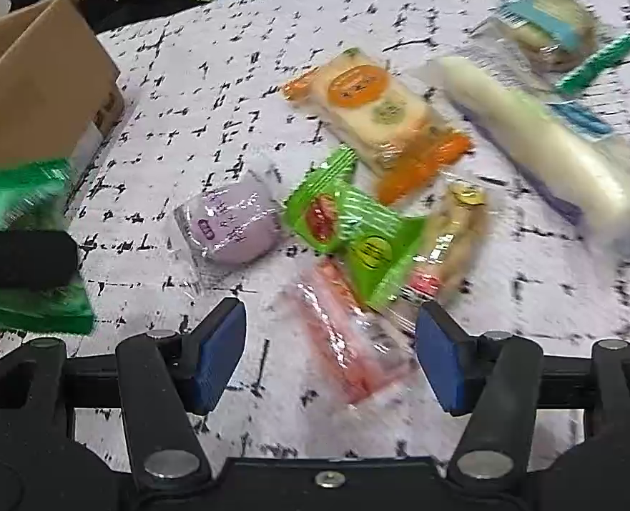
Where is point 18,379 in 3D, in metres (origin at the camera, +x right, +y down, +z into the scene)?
(-0.051, 0.023, 0.080)

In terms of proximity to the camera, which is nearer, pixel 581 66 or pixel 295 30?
pixel 581 66

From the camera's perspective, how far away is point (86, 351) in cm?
23.9

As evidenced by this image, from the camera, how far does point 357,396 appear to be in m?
0.186

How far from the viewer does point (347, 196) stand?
0.209m

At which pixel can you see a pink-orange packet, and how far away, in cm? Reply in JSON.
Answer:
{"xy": [352, 341], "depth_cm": 18.8}

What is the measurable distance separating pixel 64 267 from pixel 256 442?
97 millimetres

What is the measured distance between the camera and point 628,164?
170mm

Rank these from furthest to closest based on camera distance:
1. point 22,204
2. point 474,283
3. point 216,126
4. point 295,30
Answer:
1. point 295,30
2. point 216,126
3. point 474,283
4. point 22,204

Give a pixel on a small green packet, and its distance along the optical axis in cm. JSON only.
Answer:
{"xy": [352, 223], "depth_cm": 20.4}

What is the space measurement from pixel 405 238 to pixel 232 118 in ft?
0.489

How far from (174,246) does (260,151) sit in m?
0.068

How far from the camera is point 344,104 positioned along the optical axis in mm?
243

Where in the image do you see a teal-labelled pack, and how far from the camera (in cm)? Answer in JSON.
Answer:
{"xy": [545, 26], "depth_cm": 23.6}

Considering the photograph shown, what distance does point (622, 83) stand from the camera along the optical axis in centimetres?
22.5

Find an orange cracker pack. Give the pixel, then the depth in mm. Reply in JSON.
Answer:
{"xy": [380, 119], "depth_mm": 230}

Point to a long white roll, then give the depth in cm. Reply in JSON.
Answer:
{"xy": [552, 148], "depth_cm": 18.5}

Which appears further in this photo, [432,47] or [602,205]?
[432,47]

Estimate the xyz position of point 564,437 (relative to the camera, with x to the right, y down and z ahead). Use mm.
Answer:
(78, 60, 150)

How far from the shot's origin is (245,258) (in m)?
0.233

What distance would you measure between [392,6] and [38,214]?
254 millimetres

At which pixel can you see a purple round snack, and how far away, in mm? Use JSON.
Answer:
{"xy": [234, 223], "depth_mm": 228}

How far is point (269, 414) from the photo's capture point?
7.74 inches
